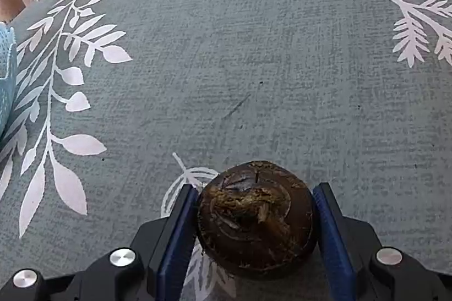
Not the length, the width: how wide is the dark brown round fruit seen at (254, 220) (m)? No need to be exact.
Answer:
0.04 metres.
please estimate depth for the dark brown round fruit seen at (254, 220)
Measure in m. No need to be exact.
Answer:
0.10 metres.
